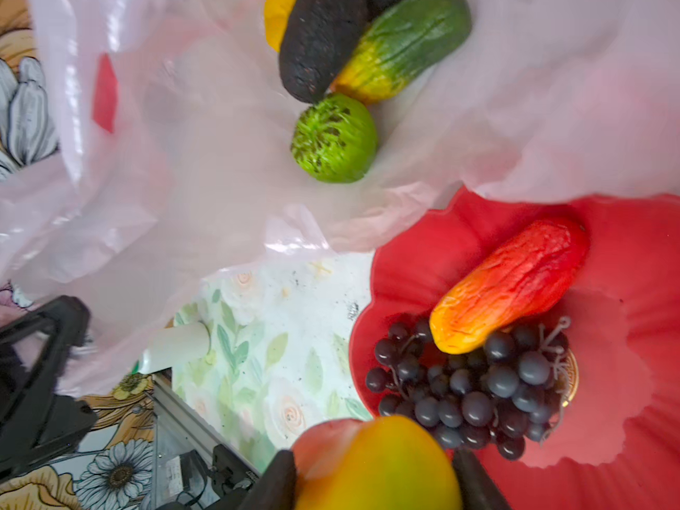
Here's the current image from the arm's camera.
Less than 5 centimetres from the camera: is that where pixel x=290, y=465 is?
no
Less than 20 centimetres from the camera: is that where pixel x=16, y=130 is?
no
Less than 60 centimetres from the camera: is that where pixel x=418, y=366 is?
yes
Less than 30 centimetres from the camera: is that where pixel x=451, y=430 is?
yes
